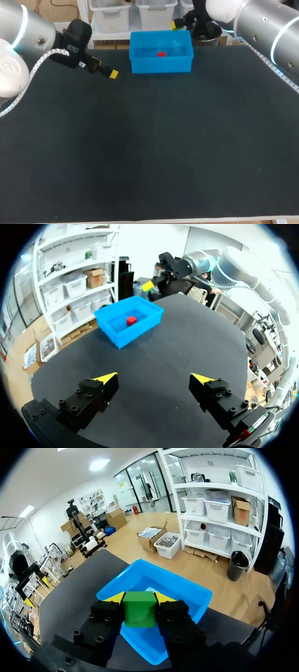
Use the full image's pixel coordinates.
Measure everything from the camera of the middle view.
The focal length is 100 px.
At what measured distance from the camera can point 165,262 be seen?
10.51 inches

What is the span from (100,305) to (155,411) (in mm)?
1507

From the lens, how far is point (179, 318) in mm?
498

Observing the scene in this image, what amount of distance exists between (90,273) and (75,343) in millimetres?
1120

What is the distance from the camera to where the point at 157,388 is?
0.792ft

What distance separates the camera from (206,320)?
0.547 meters

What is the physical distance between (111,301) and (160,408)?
1.756 meters

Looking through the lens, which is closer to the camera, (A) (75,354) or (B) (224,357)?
(A) (75,354)

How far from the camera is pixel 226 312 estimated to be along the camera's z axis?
2174 millimetres

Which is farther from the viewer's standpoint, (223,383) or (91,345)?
(91,345)

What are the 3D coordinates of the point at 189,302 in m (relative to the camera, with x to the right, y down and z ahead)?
(0.275, -0.278, 0.690)

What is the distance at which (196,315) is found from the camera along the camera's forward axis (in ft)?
1.838

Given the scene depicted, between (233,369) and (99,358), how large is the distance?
537mm

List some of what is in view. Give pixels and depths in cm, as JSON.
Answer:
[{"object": "box", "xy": [122, 335], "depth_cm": 28.0}]

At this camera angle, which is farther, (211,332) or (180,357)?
(211,332)

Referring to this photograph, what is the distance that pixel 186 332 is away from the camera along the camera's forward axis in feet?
1.408

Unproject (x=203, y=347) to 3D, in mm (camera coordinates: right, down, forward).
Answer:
(213, 39, 379)

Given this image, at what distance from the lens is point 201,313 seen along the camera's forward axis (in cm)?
59.4
